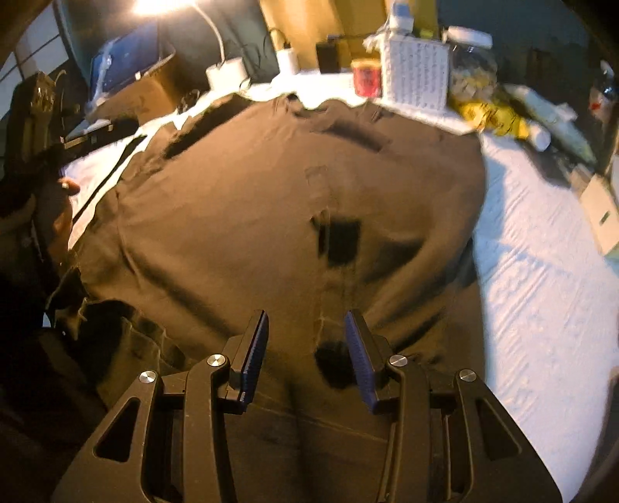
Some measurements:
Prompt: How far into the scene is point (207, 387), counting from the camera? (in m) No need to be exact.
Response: approximately 0.06 m

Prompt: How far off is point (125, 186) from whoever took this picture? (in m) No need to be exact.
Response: approximately 0.30 m

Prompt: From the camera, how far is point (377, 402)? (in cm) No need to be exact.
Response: approximately 6 cm

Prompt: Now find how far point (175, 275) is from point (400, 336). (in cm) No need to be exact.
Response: approximately 19 cm

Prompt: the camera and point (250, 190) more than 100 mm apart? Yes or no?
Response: yes

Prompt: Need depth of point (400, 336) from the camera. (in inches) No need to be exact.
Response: approximately 5 in

